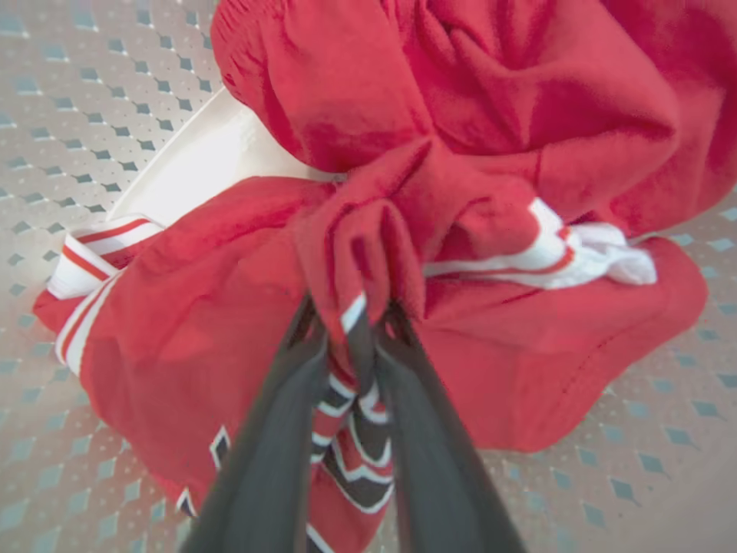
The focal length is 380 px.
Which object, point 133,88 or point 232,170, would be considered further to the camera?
point 232,170

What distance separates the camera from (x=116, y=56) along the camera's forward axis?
109 mm

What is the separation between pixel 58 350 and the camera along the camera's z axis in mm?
143

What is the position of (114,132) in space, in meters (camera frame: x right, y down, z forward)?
(-0.094, -0.053, 0.132)

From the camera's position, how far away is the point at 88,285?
0.150 metres

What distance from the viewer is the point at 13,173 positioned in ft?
0.361

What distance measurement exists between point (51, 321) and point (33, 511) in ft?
0.230

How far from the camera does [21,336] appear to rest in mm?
136

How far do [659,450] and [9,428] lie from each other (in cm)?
21.5

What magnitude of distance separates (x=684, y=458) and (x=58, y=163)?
226 mm

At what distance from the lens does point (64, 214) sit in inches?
5.52

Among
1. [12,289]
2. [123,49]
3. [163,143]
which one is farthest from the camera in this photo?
[163,143]

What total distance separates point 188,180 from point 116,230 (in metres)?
0.039

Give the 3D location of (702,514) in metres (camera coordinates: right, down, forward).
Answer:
(0.095, 0.068, 0.106)

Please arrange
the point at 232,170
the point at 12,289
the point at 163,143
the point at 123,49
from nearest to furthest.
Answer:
the point at 123,49
the point at 12,289
the point at 163,143
the point at 232,170

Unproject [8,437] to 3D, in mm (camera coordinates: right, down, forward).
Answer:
(-119, 54, 117)

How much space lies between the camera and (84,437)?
14.0 cm

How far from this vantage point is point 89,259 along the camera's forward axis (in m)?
0.149

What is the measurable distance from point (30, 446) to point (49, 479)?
1.3 cm

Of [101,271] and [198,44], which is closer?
[198,44]

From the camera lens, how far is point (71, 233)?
14.9 cm

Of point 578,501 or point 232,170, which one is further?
point 232,170

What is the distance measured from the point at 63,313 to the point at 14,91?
89 millimetres
